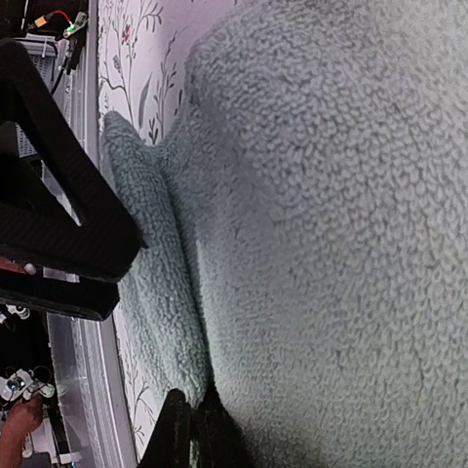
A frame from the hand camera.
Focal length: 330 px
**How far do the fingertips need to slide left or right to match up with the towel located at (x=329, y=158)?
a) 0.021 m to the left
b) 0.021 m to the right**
b)

